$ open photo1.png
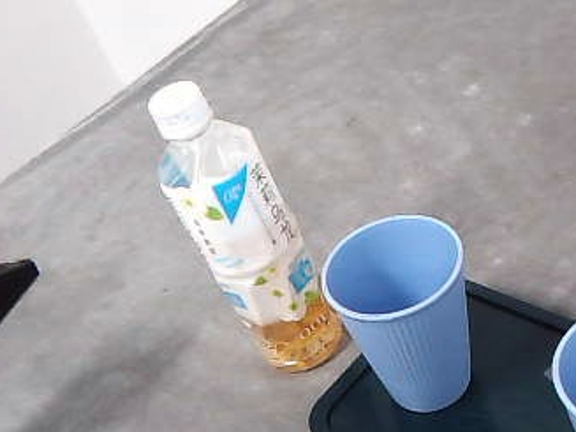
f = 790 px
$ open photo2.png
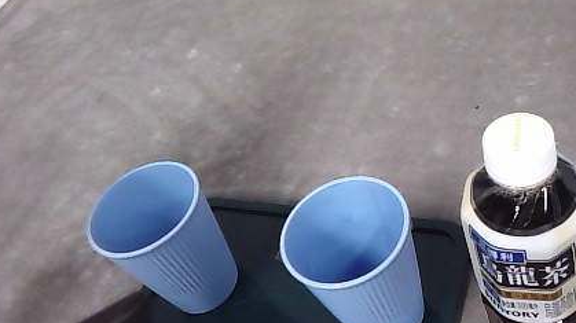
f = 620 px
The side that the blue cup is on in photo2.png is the left.
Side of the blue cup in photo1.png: right.
